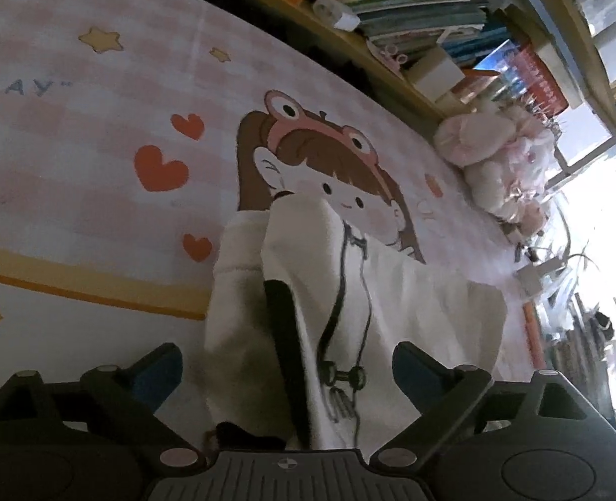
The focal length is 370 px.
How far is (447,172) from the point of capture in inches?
20.50

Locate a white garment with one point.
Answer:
(412, 304)

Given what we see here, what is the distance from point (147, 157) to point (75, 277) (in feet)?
0.273

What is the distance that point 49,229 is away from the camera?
13.6cm

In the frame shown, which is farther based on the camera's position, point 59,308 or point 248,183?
point 248,183

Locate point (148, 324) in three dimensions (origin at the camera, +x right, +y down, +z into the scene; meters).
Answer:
(-0.068, 0.031, 0.148)

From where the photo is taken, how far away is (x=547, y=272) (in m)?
0.534

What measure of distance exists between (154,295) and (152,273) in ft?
0.035

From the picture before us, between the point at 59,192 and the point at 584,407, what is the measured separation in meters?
0.211

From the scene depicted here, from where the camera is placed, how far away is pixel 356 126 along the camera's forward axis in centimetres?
38.0

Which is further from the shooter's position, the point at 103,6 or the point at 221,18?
the point at 221,18

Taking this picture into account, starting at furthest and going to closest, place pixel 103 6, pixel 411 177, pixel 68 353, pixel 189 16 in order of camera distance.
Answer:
pixel 411 177, pixel 189 16, pixel 103 6, pixel 68 353

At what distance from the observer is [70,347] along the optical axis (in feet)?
0.394

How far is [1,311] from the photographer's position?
4.21 inches

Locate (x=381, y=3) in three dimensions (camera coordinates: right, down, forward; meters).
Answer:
(0.103, -0.334, 0.422)

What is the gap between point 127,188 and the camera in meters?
0.173

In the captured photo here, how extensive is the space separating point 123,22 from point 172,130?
4.84 inches

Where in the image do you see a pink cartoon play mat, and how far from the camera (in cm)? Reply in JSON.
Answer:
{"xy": [39, 154], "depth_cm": 14.6}

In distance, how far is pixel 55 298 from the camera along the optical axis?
0.411 feet

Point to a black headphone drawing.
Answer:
(337, 363)
